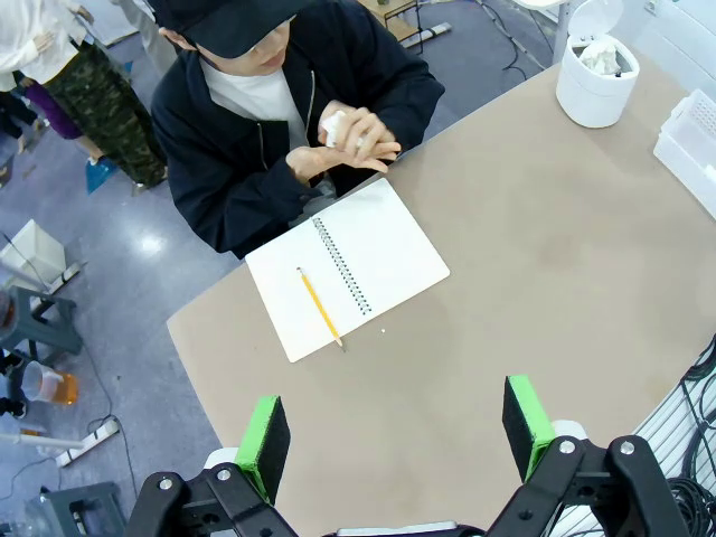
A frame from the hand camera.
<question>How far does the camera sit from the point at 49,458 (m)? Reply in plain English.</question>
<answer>1.56 m from the camera.</answer>
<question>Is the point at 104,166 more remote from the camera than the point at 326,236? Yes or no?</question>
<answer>yes</answer>
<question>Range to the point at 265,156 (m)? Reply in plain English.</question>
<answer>That's 0.71 m.</answer>
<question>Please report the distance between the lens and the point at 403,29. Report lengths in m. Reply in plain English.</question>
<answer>Its depth is about 1.89 m.</answer>
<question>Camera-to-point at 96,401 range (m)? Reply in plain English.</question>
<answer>It's 1.62 m away.</answer>
